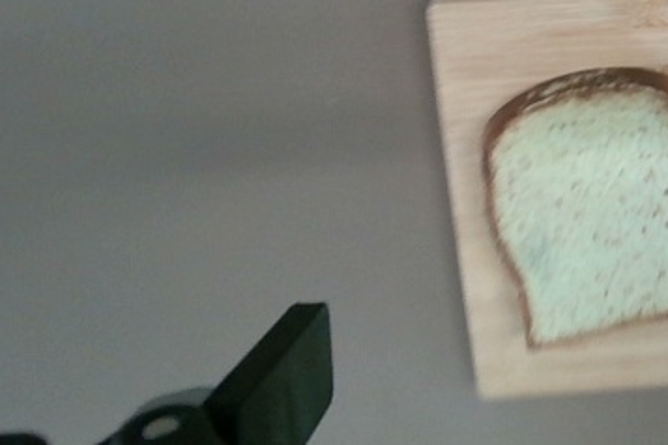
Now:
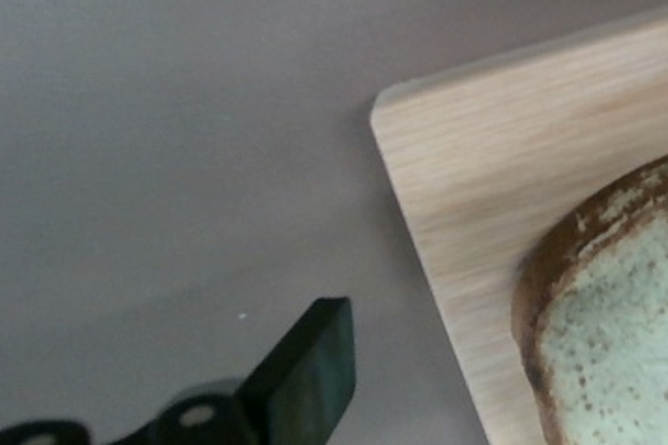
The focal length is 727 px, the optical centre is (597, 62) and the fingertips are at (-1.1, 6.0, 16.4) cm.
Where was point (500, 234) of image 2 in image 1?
[486, 90]
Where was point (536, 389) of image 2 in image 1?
[485, 180]
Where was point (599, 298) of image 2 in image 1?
[529, 137]
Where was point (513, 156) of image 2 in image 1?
[502, 48]
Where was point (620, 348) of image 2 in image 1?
[536, 168]
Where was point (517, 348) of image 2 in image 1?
[480, 156]
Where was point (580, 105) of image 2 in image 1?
[546, 29]
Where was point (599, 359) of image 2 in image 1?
[523, 171]
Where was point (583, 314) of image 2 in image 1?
[519, 143]
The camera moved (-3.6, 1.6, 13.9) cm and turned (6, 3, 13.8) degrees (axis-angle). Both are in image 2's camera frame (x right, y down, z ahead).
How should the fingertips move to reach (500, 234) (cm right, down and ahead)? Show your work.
Match in image 1: (486, 90)
Lens distortion: small, but the parallax is too slight for a reliable depth
Depth by eye ≈ 19.6 cm
Right of the camera = (x - centre x) × depth / focal length = (500 - 597) × 19.6 / 727 = -2.6 cm
Down from the camera = (y - centre y) × depth / focal length = (234 - 62) × 19.6 / 727 = 4.6 cm
Offset = (right, down, depth) - fingertips = (-2.6, 4.6, 19.6) - (-1.1, 6.0, 16.4) = (-1.5, -1.4, 3.2) cm
Between the fingers? no
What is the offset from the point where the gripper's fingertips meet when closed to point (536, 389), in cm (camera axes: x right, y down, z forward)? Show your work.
Match in image 1: (485, 180)
Lens distortion: small
With the camera's turn undone = (485, 180) rotated by (-6, -3, -13.8) degrees = (485, 289)
Shift in y = 289 - 389 = -100 px
Pixels from centre = 289 - 62 = 227 px
Depth = (focal length × move down - pixels from centre × move ahead) / shift = (727 × 1.6 - 227 × 13.9) / (-100) = (1163.2 - 3155.3) / (-100) = -1992.1 / (-100) = 19.9 cm
Right of the camera = (x - centre x) × depth / focal length = (536 - 597) × 19.9 / 727 = -1.7 cm
Down from the camera = (y - centre y) × depth / focal length = (389 - 62) × 19.9 / 727 = 9.0 cm
Offset = (right, down, depth) - fingertips = (-1.7, 9.0, 19.9) - (-1.1, 6.0, 16.4) = (-0.6, 3.0, 3.5) cm
Between the fingers? no
